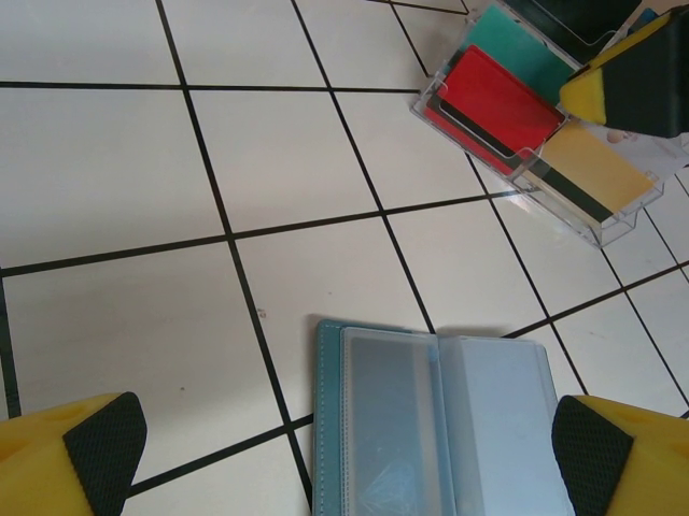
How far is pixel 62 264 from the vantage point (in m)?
0.186

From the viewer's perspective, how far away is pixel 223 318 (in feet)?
0.674

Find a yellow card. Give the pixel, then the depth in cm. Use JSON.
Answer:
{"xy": [598, 172], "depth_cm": 32.6}

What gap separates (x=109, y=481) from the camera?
8.1 centimetres

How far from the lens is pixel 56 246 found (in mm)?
188

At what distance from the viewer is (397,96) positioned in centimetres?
32.6

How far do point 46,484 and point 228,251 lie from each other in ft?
0.529

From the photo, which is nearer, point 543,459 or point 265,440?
point 265,440

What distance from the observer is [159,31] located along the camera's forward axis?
0.849ft

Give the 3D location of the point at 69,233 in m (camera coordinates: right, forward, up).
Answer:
(-0.125, 0.193, 0.012)

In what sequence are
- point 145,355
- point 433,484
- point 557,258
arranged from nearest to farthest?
point 145,355
point 433,484
point 557,258

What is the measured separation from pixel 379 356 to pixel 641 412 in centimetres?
15.0

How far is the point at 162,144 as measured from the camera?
0.229 meters

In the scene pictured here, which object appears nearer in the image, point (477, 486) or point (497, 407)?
point (477, 486)

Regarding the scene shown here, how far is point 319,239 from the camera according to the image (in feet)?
0.806

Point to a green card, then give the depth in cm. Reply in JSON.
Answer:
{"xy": [517, 43], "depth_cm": 29.5}

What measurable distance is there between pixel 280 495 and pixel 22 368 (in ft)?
0.385

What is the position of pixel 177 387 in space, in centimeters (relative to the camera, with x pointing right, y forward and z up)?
(-7.2, 18.5, -5.6)

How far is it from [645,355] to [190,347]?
1.082 feet
